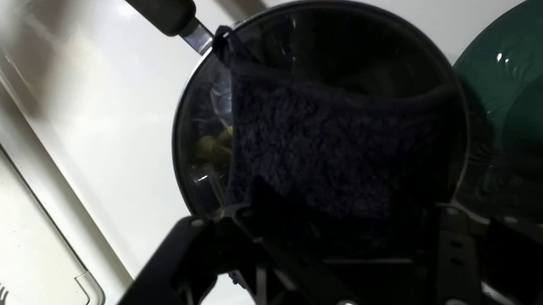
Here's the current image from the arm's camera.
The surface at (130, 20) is 0cm above the countertop.
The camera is 31cm above the countertop.
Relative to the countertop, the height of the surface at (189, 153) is 11cm.
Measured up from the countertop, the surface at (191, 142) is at 11cm.
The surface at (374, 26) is 10cm above the countertop.
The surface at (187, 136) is 11cm above the countertop.
